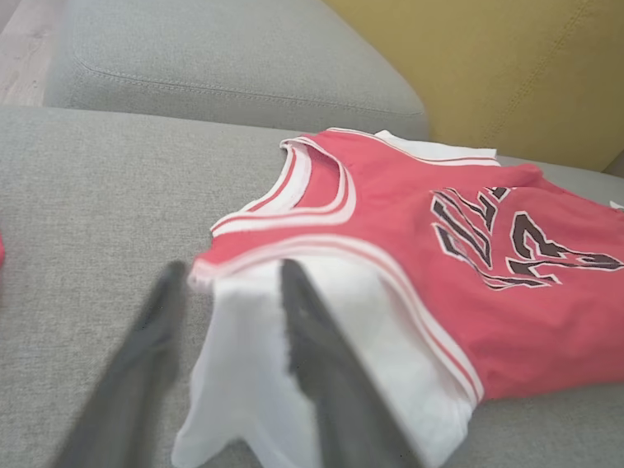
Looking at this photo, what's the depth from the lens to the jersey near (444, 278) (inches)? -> I'd estimate 8.6 in.
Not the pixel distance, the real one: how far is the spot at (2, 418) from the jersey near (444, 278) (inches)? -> Roughly 8.1 in.
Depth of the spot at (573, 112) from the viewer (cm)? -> Roughly 64.3 cm.
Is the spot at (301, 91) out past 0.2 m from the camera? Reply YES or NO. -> YES
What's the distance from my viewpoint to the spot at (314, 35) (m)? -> About 0.658 m from the camera.
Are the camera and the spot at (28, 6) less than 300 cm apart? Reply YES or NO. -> YES
